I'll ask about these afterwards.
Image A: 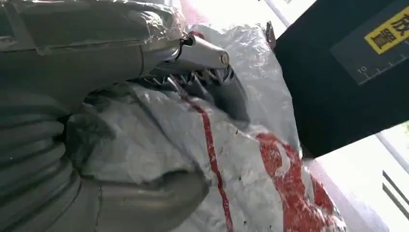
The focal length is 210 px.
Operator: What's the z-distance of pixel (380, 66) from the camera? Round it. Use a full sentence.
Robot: The camera sees pixel (380, 66) at a depth of 0.21m.
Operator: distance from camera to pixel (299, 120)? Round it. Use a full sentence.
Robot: Pixel (299, 120) has a depth from the camera of 0.28m.
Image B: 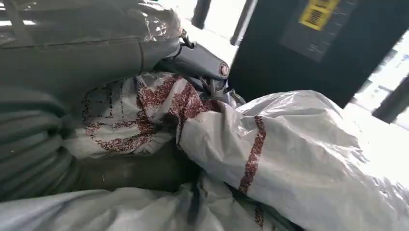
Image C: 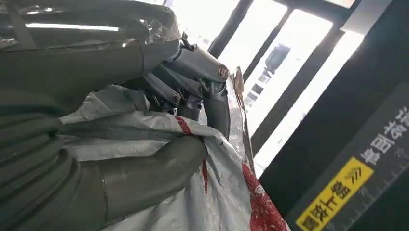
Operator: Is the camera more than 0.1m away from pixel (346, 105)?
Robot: Yes
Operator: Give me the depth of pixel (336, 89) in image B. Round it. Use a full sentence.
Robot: Measured from the camera, pixel (336, 89) in image B is 0.23m away.
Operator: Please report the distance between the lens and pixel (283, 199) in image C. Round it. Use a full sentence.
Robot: The estimated depth of pixel (283, 199) in image C from the camera is 0.24m.
